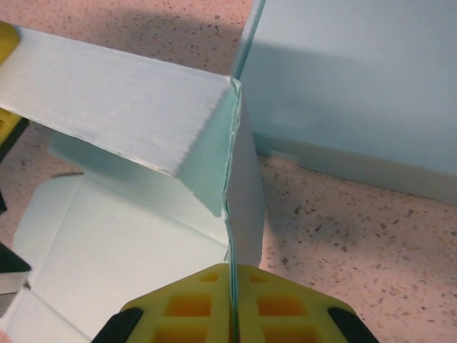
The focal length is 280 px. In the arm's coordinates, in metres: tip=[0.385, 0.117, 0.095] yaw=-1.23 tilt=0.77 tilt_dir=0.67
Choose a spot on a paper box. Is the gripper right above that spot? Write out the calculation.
Paper box: pixel (156, 131)
Where the gripper would land: (274, 264)
Offset right in the image ≈ -0.020 m
Offset up in the image ≈ 0.048 m
Image right, in the arm's axes = (cos(yaw), sin(yaw)) = (cos(-1.23), sin(-1.23)) = (0.334, -0.942)
Image up, in the arm's axes = (-sin(yaw), cos(yaw)) = (0.942, 0.334)
Move = offset right * image right + offset up * image up = -0.020 * (0.334, -0.942) + 0.048 * (0.942, 0.334) = (0.039, 0.035) m
Goal = tip + move = (0.385, 0.117) + (0.039, 0.035) = (0.424, 0.152) m
Distance to move = sqrt(0.039^2 + 0.035^2) = 0.052 m
Lined up (within 0.02 m)? 0.052 >= 0.02, so no
